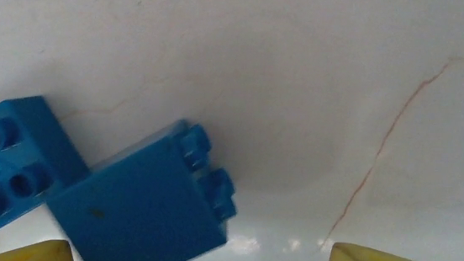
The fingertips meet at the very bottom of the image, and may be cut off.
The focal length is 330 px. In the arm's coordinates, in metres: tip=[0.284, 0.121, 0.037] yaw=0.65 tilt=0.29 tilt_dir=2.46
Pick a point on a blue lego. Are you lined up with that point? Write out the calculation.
Blue lego: at (13, 158)
Spot straight below the gripper: (206, 224)
Gap right in the picture ≈ -0.056 m
Gap up in the picture ≈ 0.027 m
Picture right, in the arm's axes = (cos(yaw), sin(yaw)) = (cos(0.65), sin(0.65)) = (0.796, 0.605)
Picture up, in the arm's axes = (-sin(yaw), cos(yaw)) = (-0.605, 0.796)
Move = gap right × picture right + gap up × picture up = -0.056 × (0.796, 0.605) + 0.027 × (-0.605, 0.796) = (-0.061, -0.012) m
New position = tip + move = (0.284, 0.121) + (-0.061, -0.012) = (0.223, 0.109) m
Length of the move = √((-0.061)² + (-0.012)²) = 0.062 m
Lined up (within 0.02 m)? 0.062 ≥ 0.02, so no
